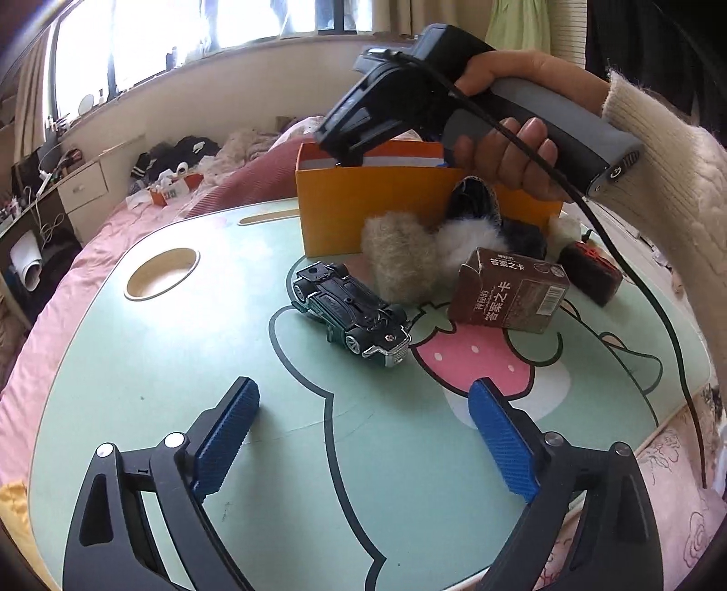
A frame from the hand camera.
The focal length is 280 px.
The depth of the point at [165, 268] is 8.3 inches.
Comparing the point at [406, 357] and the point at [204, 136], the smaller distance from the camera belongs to the point at [406, 357].
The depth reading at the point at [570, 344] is 5.5 inches.
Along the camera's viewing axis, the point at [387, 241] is 5.9 inches out.
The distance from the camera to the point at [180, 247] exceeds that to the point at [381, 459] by 5.2 inches.
